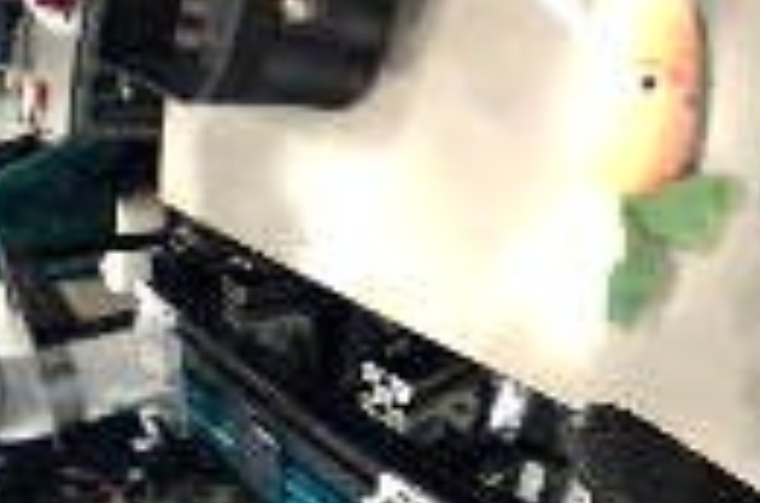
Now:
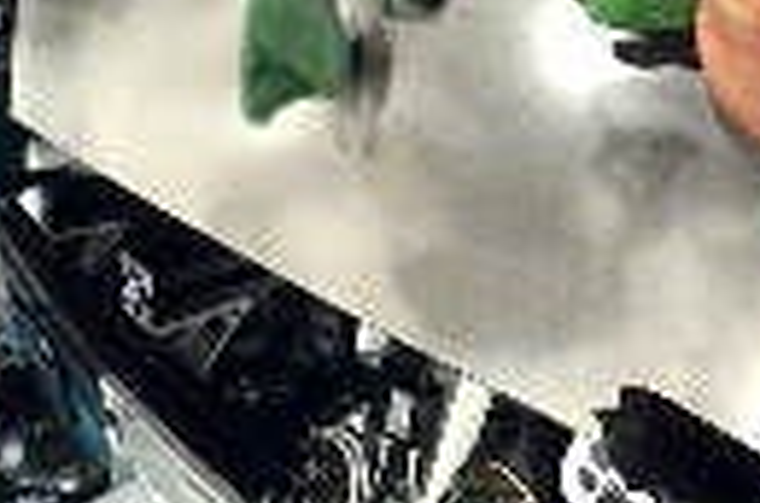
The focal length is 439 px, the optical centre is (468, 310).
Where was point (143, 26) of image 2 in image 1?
[398, 178]
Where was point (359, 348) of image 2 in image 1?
[494, 424]
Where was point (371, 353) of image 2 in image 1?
[506, 429]
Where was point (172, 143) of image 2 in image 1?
[447, 287]
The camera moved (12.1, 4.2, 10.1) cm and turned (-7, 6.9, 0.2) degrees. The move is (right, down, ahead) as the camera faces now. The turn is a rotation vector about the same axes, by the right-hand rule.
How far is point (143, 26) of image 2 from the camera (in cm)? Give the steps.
Match in image 1: (398, 178)
Lens distortion: too large to triangulate
Depth ≈ 20.9 cm
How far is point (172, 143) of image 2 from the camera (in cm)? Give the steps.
Match in image 1: (447, 287)
Lens distortion: too large to triangulate
Depth ≈ 22.1 cm
